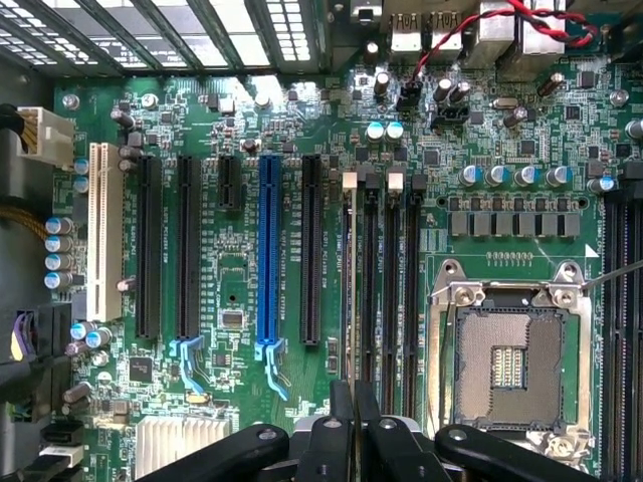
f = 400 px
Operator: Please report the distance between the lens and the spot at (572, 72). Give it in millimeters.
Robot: 188
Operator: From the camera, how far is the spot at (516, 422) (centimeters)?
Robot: 18.8
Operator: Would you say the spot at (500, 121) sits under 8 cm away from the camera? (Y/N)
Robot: N
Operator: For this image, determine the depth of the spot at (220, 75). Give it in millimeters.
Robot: 200
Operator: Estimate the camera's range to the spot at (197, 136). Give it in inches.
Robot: 7.9
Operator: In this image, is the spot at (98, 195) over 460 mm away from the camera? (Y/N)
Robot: N
